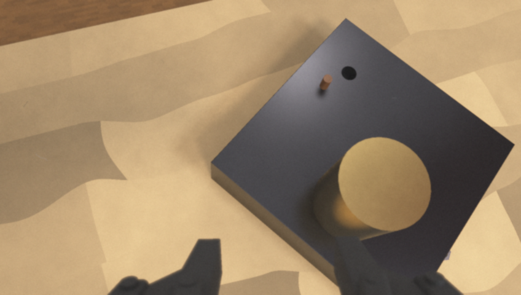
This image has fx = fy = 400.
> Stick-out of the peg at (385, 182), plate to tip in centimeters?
6.4 cm
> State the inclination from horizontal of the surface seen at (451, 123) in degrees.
0°
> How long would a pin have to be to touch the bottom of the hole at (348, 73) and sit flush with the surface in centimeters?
1.0 cm
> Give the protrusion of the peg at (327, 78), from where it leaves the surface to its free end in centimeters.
1.2 cm
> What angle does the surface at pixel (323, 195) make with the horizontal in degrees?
90°
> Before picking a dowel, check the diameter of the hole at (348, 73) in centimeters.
1.3 cm
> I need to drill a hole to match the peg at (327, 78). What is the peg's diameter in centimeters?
0.7 cm
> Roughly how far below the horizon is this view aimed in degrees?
70°
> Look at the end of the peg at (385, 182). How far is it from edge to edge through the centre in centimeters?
5.5 cm
